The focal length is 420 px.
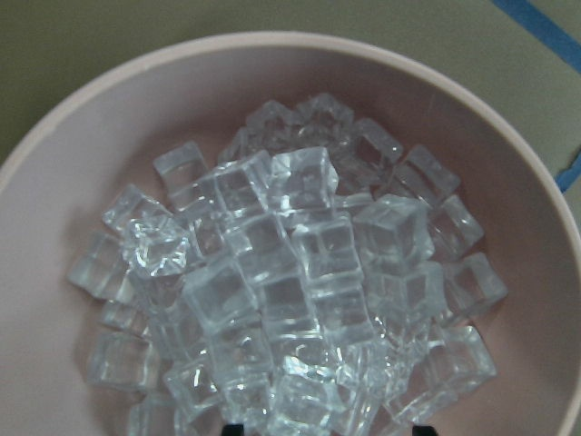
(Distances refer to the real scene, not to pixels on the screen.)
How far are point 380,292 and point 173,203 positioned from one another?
9.0cm

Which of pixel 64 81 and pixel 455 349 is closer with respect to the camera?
pixel 455 349

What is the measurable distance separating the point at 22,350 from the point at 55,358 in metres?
0.02

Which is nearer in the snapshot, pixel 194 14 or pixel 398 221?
pixel 398 221

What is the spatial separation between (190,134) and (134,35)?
66 mm

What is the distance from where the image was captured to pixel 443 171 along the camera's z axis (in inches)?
6.35

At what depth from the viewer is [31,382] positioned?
0.15 m

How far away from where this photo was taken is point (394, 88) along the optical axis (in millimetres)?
127

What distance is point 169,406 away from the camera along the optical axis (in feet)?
0.60

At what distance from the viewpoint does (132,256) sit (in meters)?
0.16

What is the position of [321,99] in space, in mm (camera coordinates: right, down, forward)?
(11, -44, 156)

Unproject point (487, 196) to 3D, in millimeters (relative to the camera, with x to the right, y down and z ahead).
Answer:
(70, -7, 151)

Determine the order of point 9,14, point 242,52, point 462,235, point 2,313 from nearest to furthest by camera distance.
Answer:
point 242,52
point 2,313
point 462,235
point 9,14

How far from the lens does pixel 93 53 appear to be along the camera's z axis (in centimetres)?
20.1

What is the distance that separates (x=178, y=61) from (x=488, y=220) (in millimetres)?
122

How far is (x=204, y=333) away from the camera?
171mm

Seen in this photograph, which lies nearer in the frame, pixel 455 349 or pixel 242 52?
pixel 242 52

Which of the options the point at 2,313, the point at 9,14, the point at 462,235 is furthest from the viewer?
the point at 9,14

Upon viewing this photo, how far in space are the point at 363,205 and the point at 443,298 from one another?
0.05 m

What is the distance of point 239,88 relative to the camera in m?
0.14

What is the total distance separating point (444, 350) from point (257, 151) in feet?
0.37

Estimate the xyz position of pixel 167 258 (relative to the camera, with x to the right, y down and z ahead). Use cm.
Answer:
(-4.8, 1.6, 16.3)

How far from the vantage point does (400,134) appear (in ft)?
0.53
